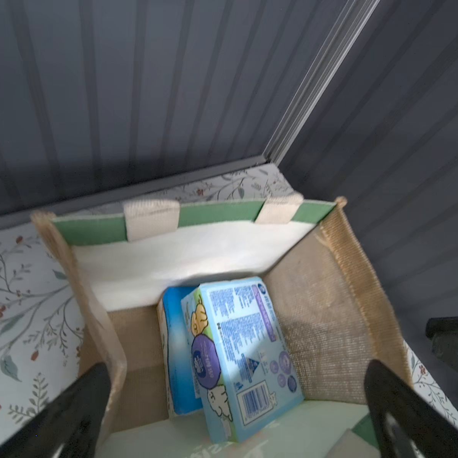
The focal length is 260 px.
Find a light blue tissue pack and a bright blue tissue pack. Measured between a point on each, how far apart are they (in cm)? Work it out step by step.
Light blue tissue pack: pixel (245, 376), depth ≈ 25.1 cm
Bright blue tissue pack: pixel (184, 398), depth ≈ 27.4 cm
Offset in the image plane ≈ 7.3 cm
Depth offset = 27.4 - 25.1 = 2.3 cm
Distance = √(offset in the image plane² + depth offset²) = √(7.3² + 2.3²) = 7.7 cm
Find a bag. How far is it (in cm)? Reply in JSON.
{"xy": [288, 241], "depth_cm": 28.7}
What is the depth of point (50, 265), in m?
0.353
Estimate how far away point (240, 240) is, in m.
0.261
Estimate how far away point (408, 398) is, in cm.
7.4
